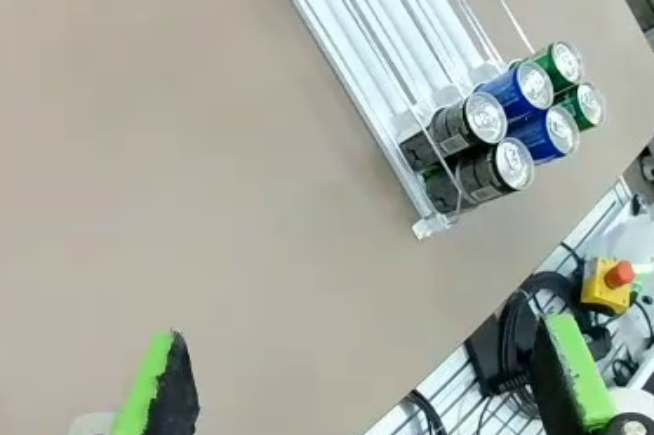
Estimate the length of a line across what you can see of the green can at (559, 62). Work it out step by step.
True size ≈ 5.1 cm
Edges: (548, 45), (575, 84)
Size in pixels = √((575 − 548)² + (84 − 45)²) = 47 px
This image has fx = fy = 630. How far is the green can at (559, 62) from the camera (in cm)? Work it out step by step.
Depth = focal length × true size / size in pixels = 630 × 5.1 / 47 = 68.4 cm
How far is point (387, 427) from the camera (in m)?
0.741
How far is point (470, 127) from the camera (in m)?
0.573
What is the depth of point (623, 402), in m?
0.099
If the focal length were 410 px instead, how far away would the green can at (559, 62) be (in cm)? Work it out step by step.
Depth = focal length × true size / size in pixels = 410 × 5.1 / 47 = 44.5 cm
